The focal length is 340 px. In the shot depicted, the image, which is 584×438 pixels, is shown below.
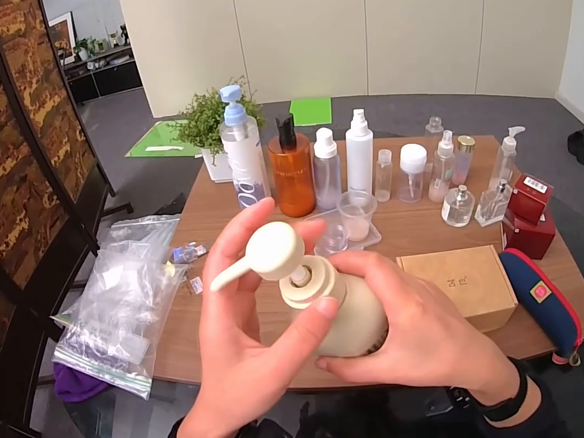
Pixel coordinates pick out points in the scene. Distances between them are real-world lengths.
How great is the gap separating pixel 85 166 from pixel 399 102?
6.679 feet

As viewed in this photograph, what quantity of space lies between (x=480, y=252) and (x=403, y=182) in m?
0.22

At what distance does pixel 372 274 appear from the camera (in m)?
0.21

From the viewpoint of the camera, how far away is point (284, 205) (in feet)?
2.01

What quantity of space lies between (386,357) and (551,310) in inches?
13.05

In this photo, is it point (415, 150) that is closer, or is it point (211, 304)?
point (211, 304)

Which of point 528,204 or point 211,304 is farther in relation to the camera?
point 528,204

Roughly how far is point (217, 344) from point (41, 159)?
139.4 cm

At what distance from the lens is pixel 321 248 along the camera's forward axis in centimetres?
55.4

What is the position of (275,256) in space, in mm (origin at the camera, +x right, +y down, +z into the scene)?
(-8, 18, 164)

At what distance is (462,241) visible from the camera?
510 mm

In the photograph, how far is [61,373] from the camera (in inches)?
15.17

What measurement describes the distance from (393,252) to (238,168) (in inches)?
11.50

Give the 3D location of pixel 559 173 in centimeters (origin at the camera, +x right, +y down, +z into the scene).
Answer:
(152.0, -23.0, 144.6)

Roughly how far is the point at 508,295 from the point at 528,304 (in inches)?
2.04

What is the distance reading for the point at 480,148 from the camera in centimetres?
70.4

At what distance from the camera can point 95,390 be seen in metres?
0.40

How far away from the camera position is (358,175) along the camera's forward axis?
56.9 centimetres

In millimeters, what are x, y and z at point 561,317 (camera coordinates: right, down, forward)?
(371, 147, 338)

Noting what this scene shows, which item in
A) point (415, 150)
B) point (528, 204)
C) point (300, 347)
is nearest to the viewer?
point (300, 347)

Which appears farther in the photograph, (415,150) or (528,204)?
(415,150)

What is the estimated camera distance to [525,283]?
387 mm

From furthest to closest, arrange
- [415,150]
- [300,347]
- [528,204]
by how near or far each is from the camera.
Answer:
[415,150], [528,204], [300,347]
